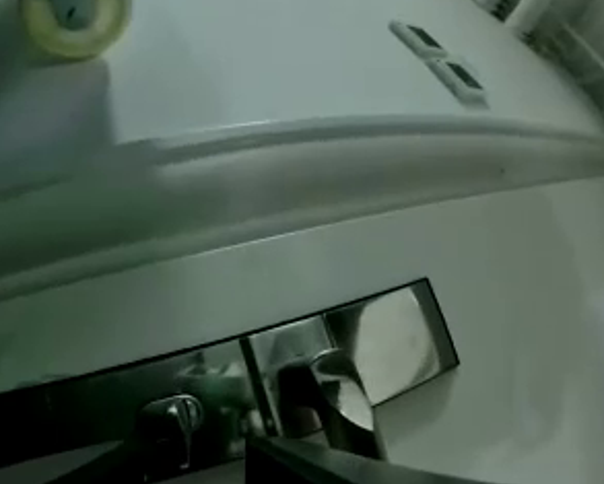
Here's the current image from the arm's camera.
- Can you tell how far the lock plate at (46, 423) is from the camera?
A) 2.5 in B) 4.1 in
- B
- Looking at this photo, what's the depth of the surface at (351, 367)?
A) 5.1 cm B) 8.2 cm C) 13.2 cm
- C
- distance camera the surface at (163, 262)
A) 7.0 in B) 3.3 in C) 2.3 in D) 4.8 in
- A
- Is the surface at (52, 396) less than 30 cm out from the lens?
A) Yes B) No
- A
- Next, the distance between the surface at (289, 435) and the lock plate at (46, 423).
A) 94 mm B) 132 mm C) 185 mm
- B
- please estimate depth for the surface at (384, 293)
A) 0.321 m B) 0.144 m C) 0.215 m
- C
